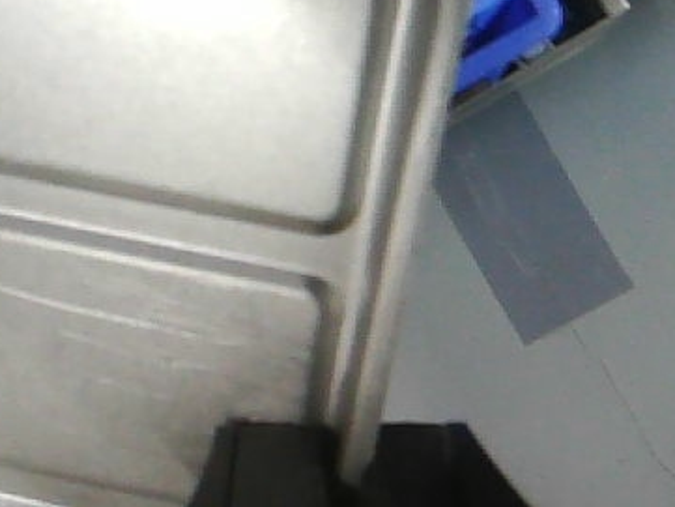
Q1. How much farther from the viewer is the surface at (662, 15) than the surface at (120, 116)? No need to be exact. Tell me briefly.
A1. Looks like 90 cm.

Q2. Is the surface at (582, 479) less than 200 cm away from where the picture was taken?
A2. yes

Q3. How much distance lies between the surface at (229, 498) and the surface at (64, 386), point to point? No need to be exact. Tell me briefly.
A3. roughly 4 cm

Q4. What's the depth of the surface at (541, 378) in this frame? No need to be exact. Tell me briefly.
A4. Approximately 104 cm.

Q5. The surface at (64, 386): less than 5.1 cm from camera?
A5. no

Q6. Find the depth of the surface at (229, 498). No need to be exact. Tell me briefly.
A6. Maybe 9 cm.

